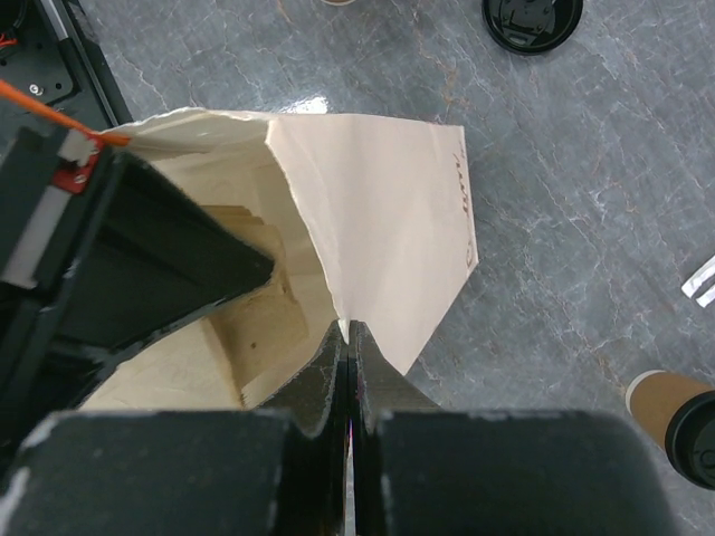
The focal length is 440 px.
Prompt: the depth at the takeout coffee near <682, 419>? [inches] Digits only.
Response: 14.6

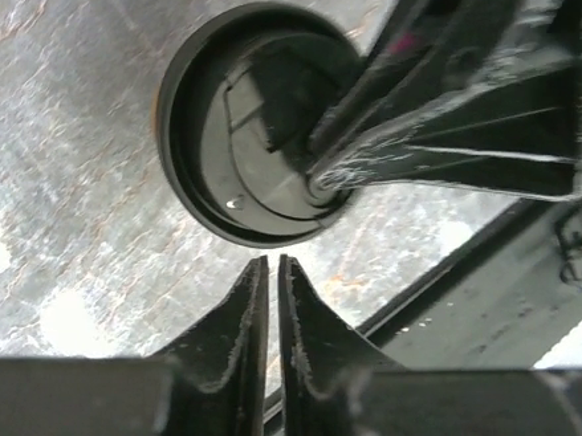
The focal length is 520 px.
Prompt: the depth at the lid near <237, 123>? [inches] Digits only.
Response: 6.6

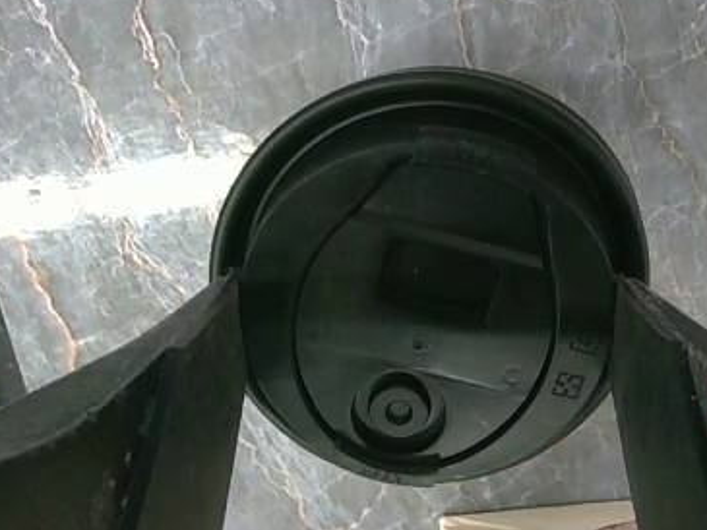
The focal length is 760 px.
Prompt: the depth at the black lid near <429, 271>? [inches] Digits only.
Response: 5.7

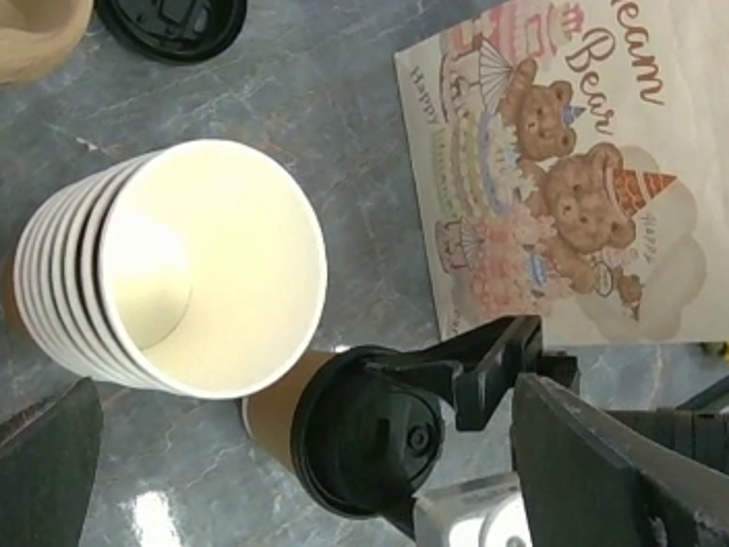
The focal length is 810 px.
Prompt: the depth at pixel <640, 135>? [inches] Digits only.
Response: 16.9

